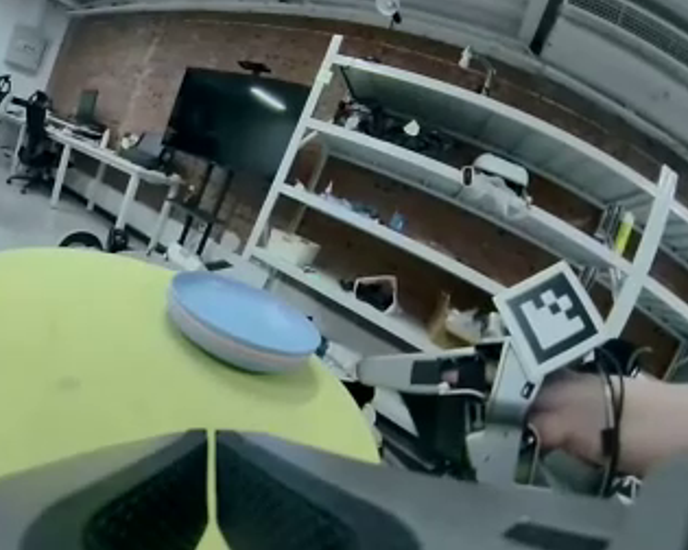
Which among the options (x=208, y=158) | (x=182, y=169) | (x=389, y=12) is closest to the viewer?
(x=389, y=12)

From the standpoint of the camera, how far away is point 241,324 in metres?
0.53

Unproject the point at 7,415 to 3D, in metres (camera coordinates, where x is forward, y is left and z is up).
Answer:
(0.146, 0.234, -0.112)

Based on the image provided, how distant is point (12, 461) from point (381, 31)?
10.025 ft

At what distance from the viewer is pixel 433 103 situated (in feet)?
6.27

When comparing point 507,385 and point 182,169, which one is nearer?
point 507,385

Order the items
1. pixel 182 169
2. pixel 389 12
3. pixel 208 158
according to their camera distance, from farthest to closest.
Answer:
pixel 182 169 > pixel 208 158 > pixel 389 12

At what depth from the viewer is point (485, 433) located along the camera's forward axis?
24.5 centimetres

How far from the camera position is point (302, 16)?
96.87 inches

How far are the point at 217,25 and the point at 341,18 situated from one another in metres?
1.27

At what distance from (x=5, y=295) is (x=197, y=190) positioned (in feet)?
7.75

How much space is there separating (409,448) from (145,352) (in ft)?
5.50

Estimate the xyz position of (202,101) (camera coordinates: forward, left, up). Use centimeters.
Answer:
(218.2, 99.4, 135.8)

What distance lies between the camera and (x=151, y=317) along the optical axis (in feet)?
1.30

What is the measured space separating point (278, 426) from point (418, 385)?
17.1cm

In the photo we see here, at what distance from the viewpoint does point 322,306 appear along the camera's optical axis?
2.50 m

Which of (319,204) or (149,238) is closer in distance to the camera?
(319,204)

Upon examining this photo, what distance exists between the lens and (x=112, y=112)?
289.2 cm

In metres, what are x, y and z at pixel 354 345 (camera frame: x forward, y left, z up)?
(2.463, -0.090, -0.512)

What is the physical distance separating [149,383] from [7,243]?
2.29 metres

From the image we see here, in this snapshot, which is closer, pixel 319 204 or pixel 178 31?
pixel 319 204

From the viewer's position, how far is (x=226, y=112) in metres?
2.15

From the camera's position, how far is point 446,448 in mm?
287
